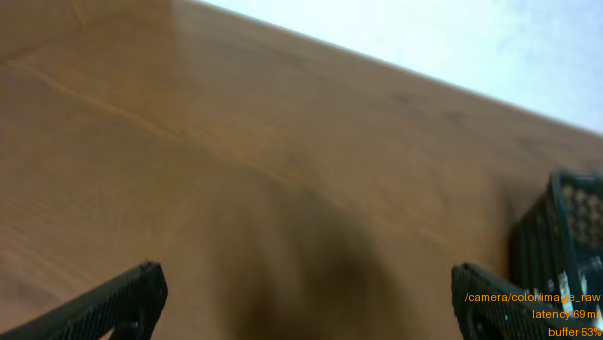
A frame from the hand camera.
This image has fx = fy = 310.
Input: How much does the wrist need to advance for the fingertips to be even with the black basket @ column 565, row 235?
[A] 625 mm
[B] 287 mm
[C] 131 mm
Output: C
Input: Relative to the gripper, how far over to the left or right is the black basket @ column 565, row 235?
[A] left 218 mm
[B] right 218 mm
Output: B
